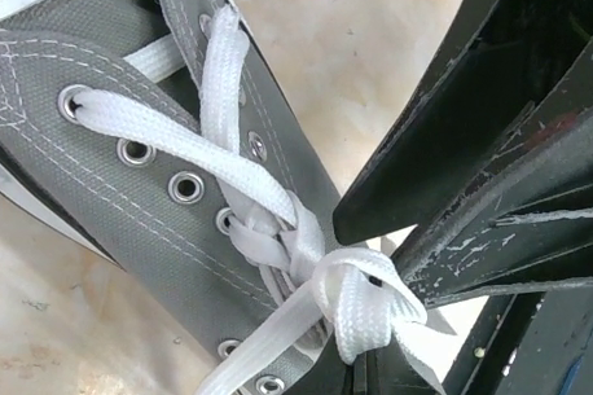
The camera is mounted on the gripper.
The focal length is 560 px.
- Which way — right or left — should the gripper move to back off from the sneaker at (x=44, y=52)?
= right
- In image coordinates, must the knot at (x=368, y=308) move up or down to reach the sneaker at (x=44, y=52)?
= up
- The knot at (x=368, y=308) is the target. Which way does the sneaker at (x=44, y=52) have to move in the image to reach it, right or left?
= right
